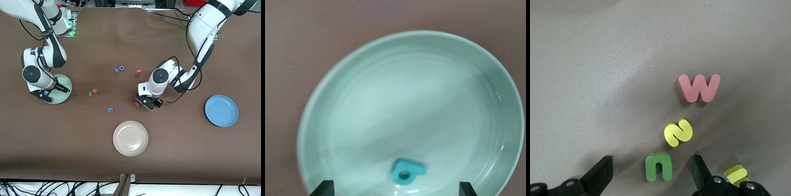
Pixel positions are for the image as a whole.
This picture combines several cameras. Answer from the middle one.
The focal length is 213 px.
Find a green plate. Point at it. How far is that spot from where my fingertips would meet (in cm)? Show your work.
Where the fingertips would meet: pixel (398, 186), depth ≈ 16.4 cm
Green plate: pixel (411, 86), depth ≈ 18.6 cm
Forward = object depth - fingertip depth = 18.6 - 16.4 = 2.2 cm
Right of the fingertips ≈ 1.0 cm
Down from the fingertips ≈ -7.9 cm
Distance = sqrt(forward^2 + right^2 + down^2) = sqrt(2.2^2 + 1.0^2 + (-7.9)^2) = 8.3 cm
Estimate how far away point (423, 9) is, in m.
0.176
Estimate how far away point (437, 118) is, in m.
0.200
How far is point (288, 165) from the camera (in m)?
0.190
